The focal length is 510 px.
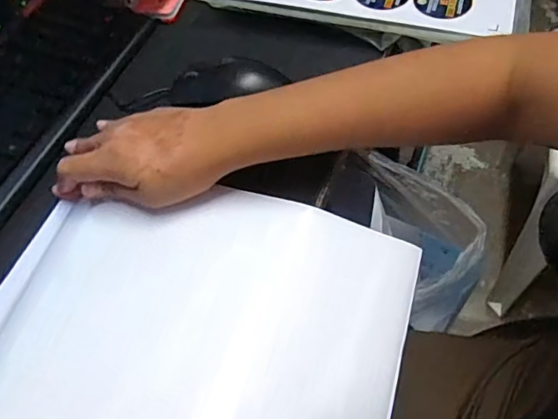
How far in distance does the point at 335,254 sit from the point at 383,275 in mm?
41

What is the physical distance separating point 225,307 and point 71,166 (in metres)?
0.154

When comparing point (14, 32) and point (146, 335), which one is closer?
point (146, 335)

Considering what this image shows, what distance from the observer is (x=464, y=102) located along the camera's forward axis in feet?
1.066

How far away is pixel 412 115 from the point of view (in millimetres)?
342

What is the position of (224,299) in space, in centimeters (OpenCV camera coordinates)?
(-3.8, 6.4, 38.8)

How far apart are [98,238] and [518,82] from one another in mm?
324

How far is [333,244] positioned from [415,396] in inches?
9.40

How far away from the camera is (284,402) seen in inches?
14.35

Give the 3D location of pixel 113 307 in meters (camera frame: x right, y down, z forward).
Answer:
(-0.115, 0.068, 0.388)

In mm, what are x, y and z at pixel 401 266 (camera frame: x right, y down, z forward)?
(97, 44, 391)

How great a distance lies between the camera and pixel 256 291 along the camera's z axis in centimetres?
39.0

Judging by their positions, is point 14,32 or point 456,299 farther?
point 456,299

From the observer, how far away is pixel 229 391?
36.4 cm

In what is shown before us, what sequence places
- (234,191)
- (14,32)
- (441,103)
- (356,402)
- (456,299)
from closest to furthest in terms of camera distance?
(441,103), (356,402), (234,191), (14,32), (456,299)

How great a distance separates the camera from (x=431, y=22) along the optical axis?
0.455m

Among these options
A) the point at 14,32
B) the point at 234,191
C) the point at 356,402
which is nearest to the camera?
the point at 356,402

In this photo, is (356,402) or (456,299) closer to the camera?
(356,402)

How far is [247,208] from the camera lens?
40.4 centimetres

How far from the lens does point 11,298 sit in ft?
1.320

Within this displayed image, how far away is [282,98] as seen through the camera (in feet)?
1.201

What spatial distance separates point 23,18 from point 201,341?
15.26 inches

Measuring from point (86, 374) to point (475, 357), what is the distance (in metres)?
0.382
